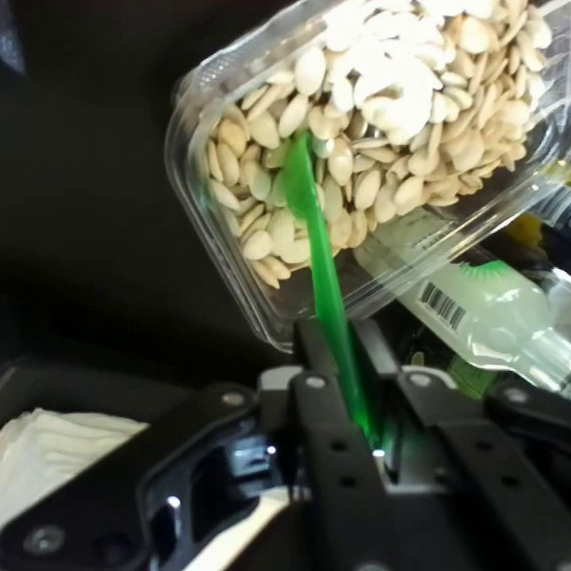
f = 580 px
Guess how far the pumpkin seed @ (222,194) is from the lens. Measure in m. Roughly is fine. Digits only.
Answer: 0.24
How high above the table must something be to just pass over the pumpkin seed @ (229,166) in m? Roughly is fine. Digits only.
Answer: 0.04
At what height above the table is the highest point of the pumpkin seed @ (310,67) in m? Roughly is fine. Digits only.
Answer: 0.04
